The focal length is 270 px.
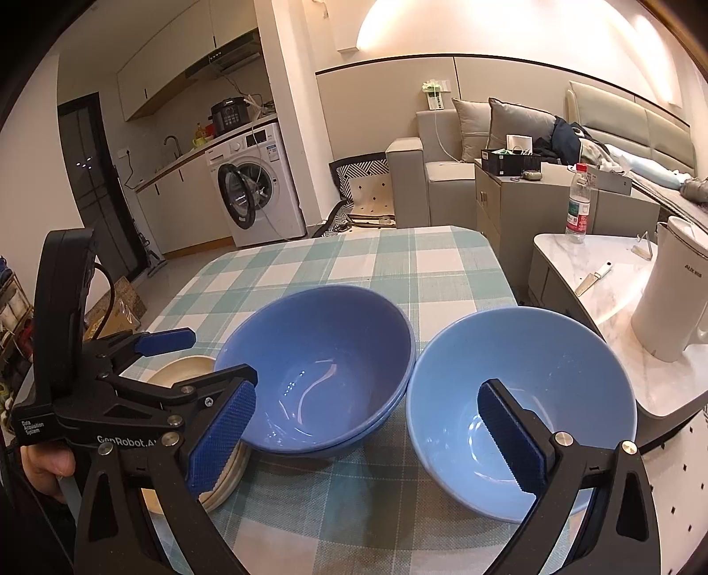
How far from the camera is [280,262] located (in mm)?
547

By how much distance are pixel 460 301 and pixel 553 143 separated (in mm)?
1468

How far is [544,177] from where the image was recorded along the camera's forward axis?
66.9 cm

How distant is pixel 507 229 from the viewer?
73.0 centimetres

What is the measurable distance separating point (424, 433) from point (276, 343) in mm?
173

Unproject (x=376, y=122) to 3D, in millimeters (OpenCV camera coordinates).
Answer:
(72, -1375, 1692)

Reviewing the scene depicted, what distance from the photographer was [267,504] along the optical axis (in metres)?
0.181

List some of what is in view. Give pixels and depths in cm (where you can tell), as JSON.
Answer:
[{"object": "light blue bowl", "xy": [568, 376], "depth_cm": 17.4}, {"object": "white kettle", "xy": [668, 301]}, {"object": "dark blue bowl", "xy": [318, 371], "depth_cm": 27.0}]

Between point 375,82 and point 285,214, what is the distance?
3.947 ft

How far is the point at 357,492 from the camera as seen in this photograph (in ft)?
0.612

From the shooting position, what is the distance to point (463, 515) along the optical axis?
154mm

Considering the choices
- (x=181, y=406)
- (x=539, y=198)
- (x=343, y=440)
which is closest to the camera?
(x=181, y=406)

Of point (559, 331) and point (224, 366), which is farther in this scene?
point (224, 366)

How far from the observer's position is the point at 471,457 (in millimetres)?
177

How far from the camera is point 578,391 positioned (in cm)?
16.2

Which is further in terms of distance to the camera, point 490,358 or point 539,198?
point 539,198

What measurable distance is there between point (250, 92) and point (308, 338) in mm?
2317

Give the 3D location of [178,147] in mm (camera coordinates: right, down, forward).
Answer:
(-1899, -1599, 1893)
